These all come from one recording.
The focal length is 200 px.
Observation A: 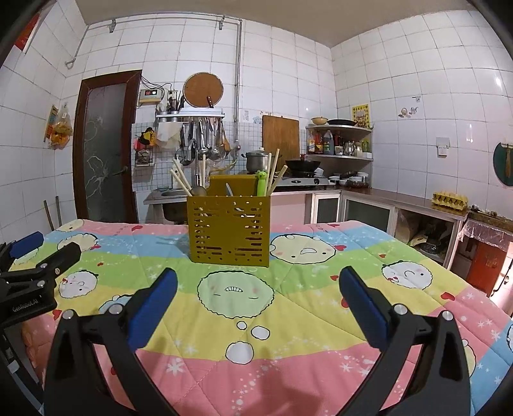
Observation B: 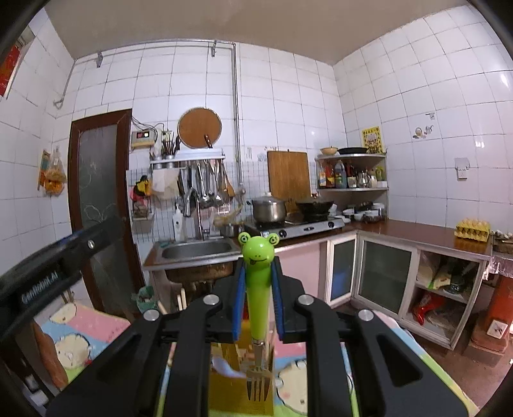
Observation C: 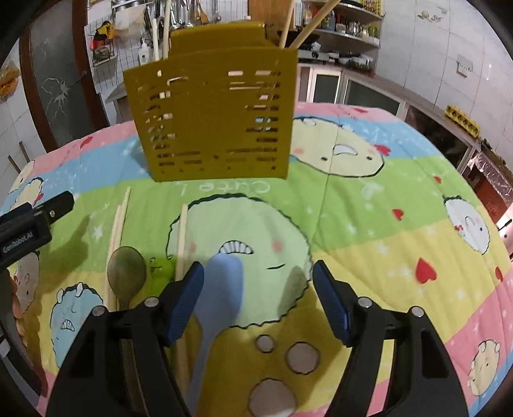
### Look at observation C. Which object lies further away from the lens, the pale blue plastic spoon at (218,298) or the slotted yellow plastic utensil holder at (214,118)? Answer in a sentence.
Of the pale blue plastic spoon at (218,298) and the slotted yellow plastic utensil holder at (214,118), the one farther from the camera is the slotted yellow plastic utensil holder.

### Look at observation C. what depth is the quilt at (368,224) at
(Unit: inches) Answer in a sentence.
The quilt at (368,224) sits 6.2 inches from the camera.

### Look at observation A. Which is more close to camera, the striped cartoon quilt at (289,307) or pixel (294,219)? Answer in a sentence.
Of the two, the striped cartoon quilt at (289,307) and pixel (294,219), the one nearest the camera is the striped cartoon quilt at (289,307).

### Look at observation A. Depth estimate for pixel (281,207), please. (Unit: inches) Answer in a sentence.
Measured from the camera, pixel (281,207) is 57.4 inches away.

